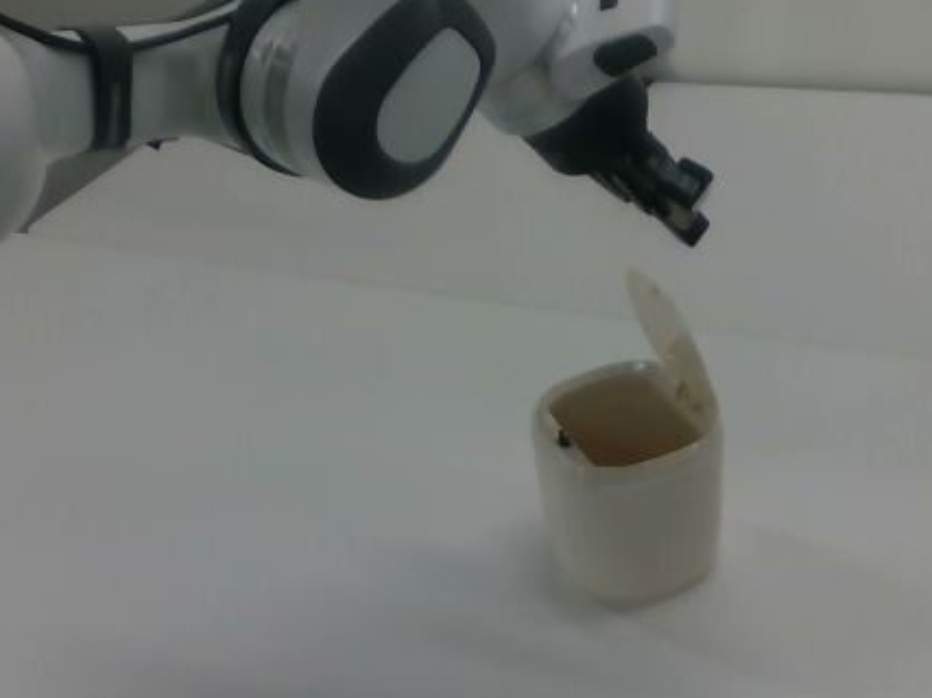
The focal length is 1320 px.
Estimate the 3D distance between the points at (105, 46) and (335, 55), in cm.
12.6
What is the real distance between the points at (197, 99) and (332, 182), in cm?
10.7
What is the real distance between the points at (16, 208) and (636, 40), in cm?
33.7
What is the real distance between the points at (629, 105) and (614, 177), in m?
0.056
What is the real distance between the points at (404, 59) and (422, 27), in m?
0.019
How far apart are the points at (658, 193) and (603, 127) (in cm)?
9.0
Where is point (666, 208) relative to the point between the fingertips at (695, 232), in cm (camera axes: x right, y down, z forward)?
-2.7, -1.1, -4.2
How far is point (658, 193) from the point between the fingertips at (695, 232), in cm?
6.9
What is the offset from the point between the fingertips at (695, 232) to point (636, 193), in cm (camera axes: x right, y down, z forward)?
-5.1, -1.8, -6.9
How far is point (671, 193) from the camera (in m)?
0.807
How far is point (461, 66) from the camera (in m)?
0.668
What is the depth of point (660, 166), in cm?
79.7
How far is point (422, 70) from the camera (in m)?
0.654
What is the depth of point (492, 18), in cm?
68.9
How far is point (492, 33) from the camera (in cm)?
69.4
